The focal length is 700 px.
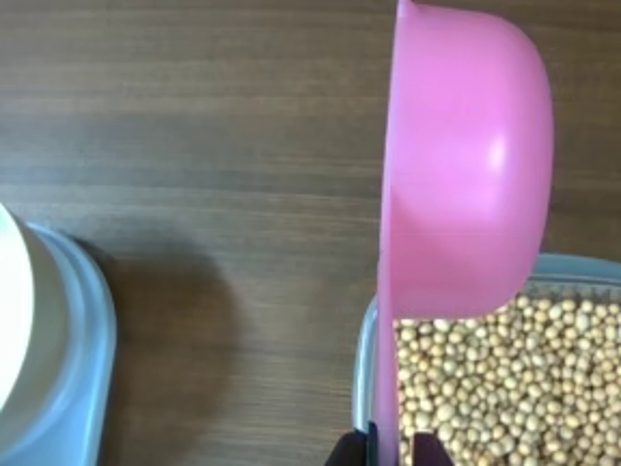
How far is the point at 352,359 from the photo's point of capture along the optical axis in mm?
404

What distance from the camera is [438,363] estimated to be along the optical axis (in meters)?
0.335

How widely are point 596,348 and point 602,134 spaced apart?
0.137 m

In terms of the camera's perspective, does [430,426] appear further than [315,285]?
No

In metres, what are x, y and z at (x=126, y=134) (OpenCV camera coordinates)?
(-0.122, -0.067, 0.486)

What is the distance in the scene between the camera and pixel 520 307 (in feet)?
1.136

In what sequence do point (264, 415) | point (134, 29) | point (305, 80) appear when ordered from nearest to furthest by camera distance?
point (264, 415), point (305, 80), point (134, 29)

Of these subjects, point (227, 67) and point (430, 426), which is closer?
point (430, 426)

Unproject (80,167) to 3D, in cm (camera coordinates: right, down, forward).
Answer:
(-15.2, -4.5, 48.8)

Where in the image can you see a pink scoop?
(464, 147)

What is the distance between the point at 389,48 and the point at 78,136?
0.721 feet

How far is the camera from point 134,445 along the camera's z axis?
0.425 metres

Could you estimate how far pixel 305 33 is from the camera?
47.2 cm

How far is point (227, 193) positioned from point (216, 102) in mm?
66

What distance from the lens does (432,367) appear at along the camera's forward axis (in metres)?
0.334

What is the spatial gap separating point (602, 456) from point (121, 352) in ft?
0.924

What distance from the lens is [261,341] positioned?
422mm

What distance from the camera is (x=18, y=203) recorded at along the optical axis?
0.493 meters
